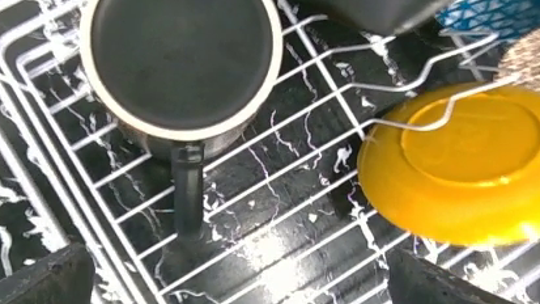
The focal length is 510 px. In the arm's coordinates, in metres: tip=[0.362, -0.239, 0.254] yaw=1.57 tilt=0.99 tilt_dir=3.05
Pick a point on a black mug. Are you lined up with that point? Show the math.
Black mug: at (182, 29)
Going straight down, the gripper lands at: (202, 252)
Gap right in the picture ≈ -0.019 m
Gap up in the picture ≈ 0.113 m
Picture right, in the arm's axes = (cos(yaw), sin(yaw)) = (cos(1.57), sin(1.57)) = (0.001, 1.000)
Picture up, in the arm's axes = (-sin(yaw), cos(yaw)) = (-1.000, 0.001)
Move = gap right × picture right + gap up × picture up = -0.019 × (0.001, 1.000) + 0.113 × (-1.000, 0.001) = (-0.113, -0.019) m
New position = tip + move = (0.362, -0.239) + (-0.113, -0.019) = (0.249, -0.258) m
Distance to move = √((-0.113)² + (-0.019)²) = 0.115 m
Lined up (within 0.02 m)? 0.115 ≥ 0.02, so no
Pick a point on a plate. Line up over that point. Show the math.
Plate: at (513, 167)
Going straight down, the gripper lands at: (202, 252)
Gap right in the picture ≈ 0.180 m
Gap up in the picture ≈ 0.053 m
Picture right, in the arm's axes = (cos(yaw), sin(yaw)) = (cos(1.57), sin(1.57)) = (0.001, 1.000)
Picture up, in the arm's axes = (-sin(yaw), cos(yaw)) = (-1.000, 0.001)
Move = gap right × picture right + gap up × picture up = 0.180 × (0.001, 1.000) + 0.053 × (-1.000, 0.001) = (-0.053, 0.180) m
New position = tip + move = (0.362, -0.239) + (-0.053, 0.180) = (0.309, -0.059) m
Distance to move = √((-0.053)² + 0.180²) = 0.188 m
Lined up before the move (within 0.02 m)? 0.188 ≥ 0.02, so no
